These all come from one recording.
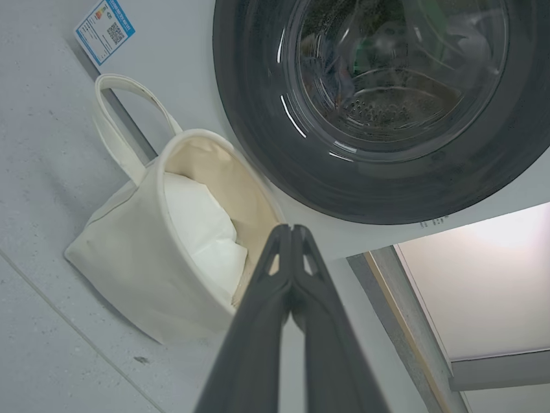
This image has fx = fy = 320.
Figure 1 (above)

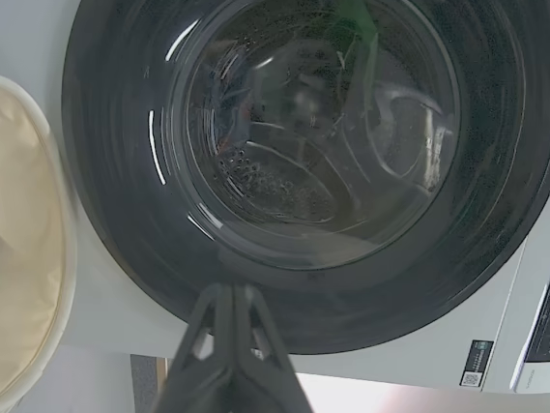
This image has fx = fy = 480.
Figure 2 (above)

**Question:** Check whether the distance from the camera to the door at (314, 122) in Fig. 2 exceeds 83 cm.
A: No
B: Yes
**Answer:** A

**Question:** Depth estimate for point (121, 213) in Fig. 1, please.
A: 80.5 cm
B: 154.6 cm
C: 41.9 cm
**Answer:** C

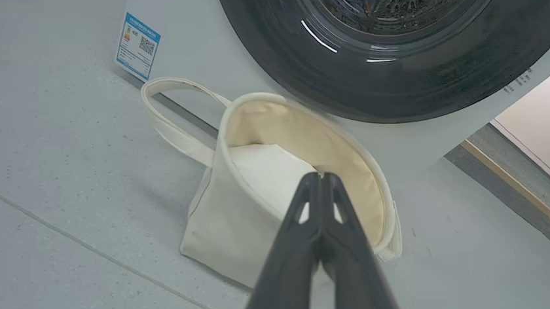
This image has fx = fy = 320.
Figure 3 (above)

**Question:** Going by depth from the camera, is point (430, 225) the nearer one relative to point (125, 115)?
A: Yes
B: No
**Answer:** B

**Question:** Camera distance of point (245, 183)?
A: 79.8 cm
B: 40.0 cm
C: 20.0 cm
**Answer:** B

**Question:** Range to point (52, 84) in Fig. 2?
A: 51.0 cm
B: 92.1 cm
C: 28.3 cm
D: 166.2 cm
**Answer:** A

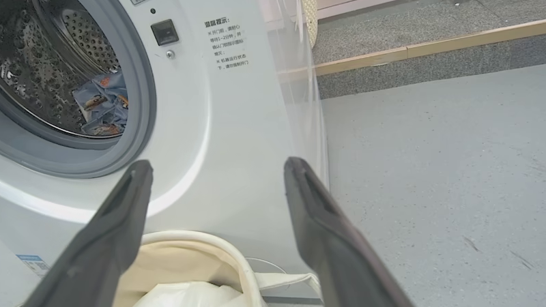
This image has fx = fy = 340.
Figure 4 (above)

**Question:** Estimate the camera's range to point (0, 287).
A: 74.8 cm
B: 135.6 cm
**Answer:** A

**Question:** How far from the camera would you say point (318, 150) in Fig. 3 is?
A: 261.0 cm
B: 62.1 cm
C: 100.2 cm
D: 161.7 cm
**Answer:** B

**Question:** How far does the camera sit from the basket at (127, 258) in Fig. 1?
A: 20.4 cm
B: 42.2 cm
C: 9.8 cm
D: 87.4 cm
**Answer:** B

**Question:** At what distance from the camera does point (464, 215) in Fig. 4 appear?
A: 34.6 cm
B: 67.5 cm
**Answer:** B

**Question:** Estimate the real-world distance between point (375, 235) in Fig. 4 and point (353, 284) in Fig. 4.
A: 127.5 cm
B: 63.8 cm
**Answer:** B

